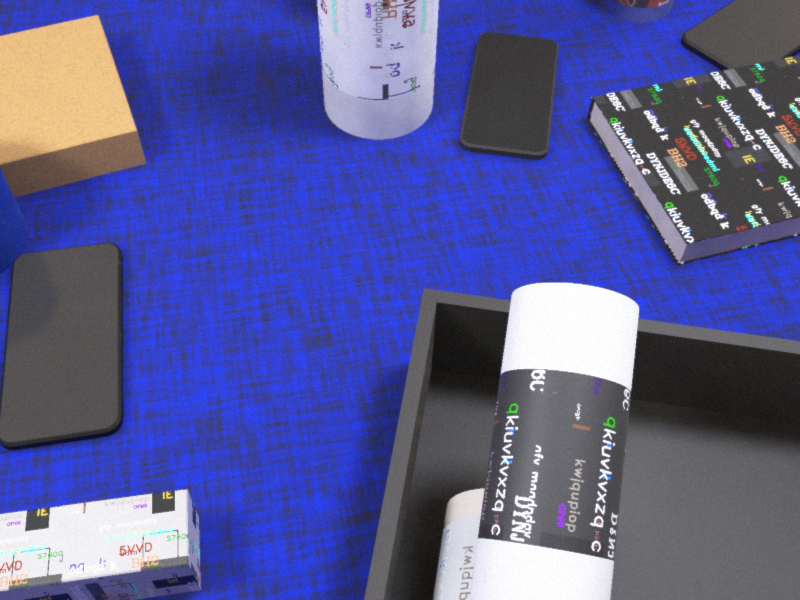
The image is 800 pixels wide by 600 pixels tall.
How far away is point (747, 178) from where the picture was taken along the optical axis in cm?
65.9

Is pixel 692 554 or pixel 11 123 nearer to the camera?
pixel 692 554

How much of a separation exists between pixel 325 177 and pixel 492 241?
13.7cm

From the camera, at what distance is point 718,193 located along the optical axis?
649 millimetres

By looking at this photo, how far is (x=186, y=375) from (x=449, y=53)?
37.1 centimetres

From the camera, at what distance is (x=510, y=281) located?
63.0 centimetres

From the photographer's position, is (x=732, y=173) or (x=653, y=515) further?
(x=732, y=173)

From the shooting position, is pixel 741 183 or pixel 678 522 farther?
pixel 741 183

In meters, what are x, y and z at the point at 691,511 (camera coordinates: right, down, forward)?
(0.169, 0.123, 0.527)

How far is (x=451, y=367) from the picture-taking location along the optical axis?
0.577 metres

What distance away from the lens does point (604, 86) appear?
2.473ft

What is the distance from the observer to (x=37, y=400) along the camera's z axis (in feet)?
1.831

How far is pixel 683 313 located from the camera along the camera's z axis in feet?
2.019

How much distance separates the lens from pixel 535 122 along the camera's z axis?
2.344 feet

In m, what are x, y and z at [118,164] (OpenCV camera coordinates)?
(-0.211, -0.102, 0.682)

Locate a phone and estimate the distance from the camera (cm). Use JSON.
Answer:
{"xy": [510, 96], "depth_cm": 73.2}

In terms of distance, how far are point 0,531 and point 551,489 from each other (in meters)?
0.290

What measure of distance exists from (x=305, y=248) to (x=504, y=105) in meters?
0.208
